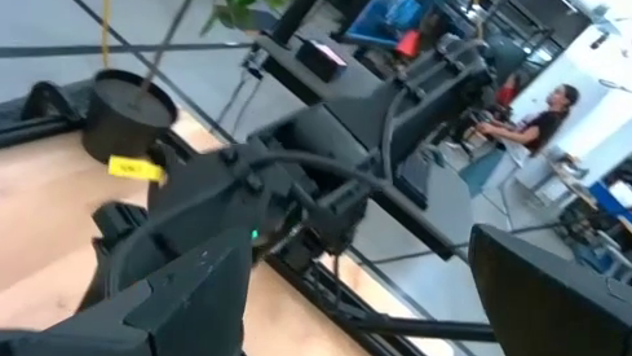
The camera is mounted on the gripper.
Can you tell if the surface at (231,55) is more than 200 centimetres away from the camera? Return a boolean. true
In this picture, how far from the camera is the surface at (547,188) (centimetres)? Close to 525.0 centimetres.
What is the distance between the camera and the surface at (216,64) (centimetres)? It's 332.8 centimetres away.
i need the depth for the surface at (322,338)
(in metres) It's 0.615 metres away.
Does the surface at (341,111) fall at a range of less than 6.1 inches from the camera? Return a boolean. false
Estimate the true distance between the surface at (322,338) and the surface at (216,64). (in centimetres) I'd say 304.9 centimetres.
